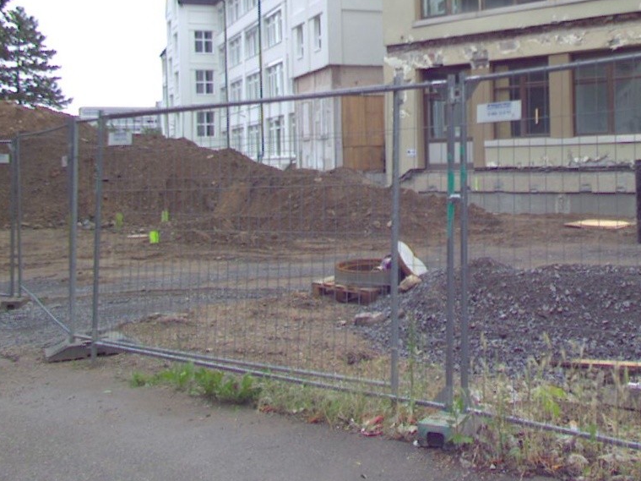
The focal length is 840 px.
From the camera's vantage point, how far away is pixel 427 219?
19.3m

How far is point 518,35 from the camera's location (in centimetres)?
2637

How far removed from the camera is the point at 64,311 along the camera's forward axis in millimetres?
10158

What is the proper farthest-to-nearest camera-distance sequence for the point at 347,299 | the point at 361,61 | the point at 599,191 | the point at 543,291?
the point at 361,61, the point at 599,191, the point at 347,299, the point at 543,291

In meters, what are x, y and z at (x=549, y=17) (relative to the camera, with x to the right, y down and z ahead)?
(7.17, -6.73, 25.35)

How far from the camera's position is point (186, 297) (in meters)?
10.8

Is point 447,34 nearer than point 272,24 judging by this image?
Yes

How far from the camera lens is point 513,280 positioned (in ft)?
25.1

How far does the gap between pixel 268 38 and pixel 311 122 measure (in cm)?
2341

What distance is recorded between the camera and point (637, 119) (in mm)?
29664

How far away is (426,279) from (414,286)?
218 mm

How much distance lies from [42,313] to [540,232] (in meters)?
11.1

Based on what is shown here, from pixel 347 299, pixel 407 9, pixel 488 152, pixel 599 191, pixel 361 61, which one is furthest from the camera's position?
pixel 361 61

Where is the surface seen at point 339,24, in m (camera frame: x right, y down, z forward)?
(1.02, -10.44, 41.23)

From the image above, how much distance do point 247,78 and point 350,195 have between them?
5590 centimetres

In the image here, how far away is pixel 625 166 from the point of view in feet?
79.6

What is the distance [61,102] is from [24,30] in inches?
292

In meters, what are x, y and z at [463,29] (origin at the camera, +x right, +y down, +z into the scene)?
(4.81, -6.89, 27.54)

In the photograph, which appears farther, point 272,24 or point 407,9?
point 272,24

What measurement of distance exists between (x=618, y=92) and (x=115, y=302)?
75.4ft

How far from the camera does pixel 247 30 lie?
71.7 meters

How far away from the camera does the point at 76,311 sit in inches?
402

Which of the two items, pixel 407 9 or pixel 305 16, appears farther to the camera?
pixel 305 16
